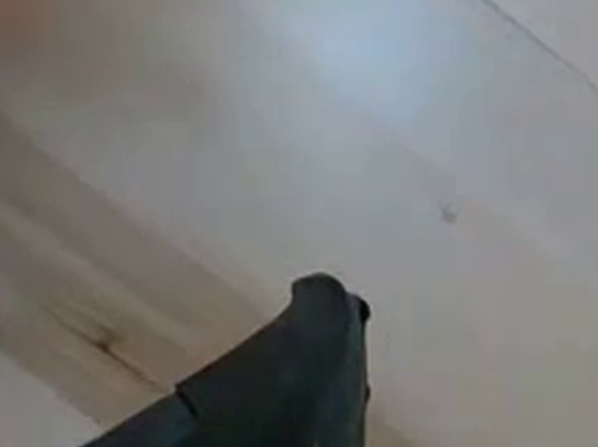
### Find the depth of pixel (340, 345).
90 millimeters

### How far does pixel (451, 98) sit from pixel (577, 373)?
73 millimeters

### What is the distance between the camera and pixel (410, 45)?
218 millimeters

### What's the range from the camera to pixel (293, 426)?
77 millimeters

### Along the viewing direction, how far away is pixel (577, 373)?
212 millimeters

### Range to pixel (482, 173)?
215 millimeters

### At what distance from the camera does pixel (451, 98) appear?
217 millimeters

